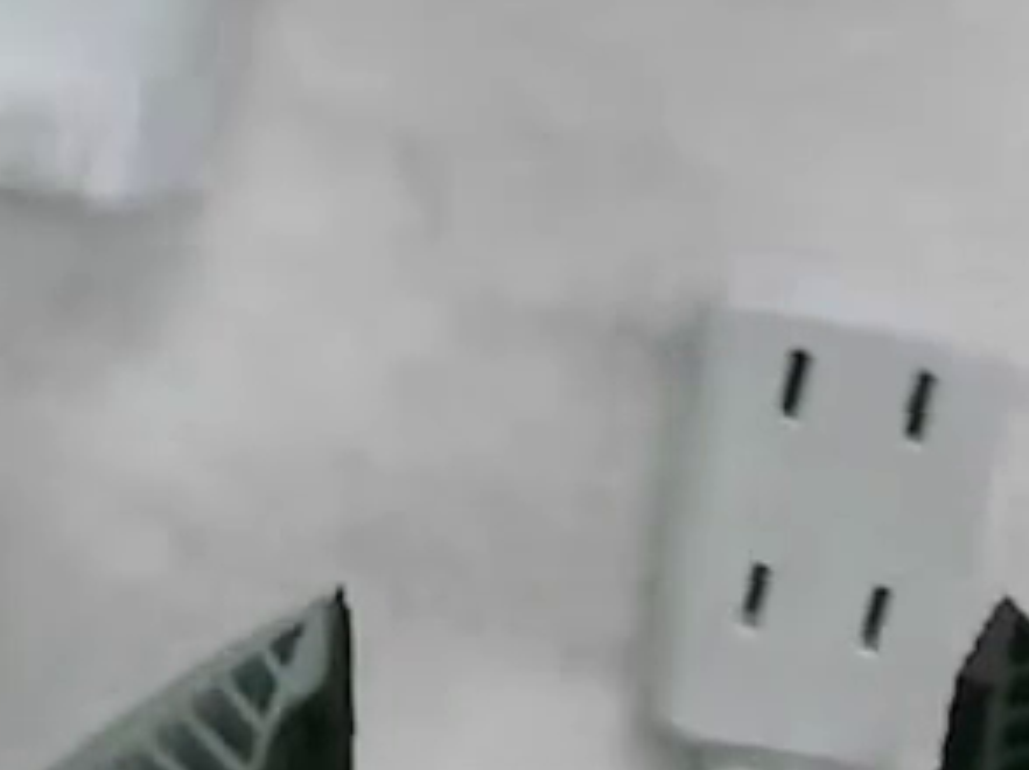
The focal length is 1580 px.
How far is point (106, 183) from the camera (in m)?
0.15
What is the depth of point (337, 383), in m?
0.18
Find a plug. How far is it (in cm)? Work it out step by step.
Location: (841, 435)
Opposite edges: (668, 518), (978, 570)
Span in the image = sqrt((978 - 668)**2 + (570 - 518)**2) = 314 px
Physical span ~ 3.1 cm
Depth = focal length * physical span / span in the image = 1580 * 3.1 / 314 = 15.6 cm
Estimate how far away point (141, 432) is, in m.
0.18
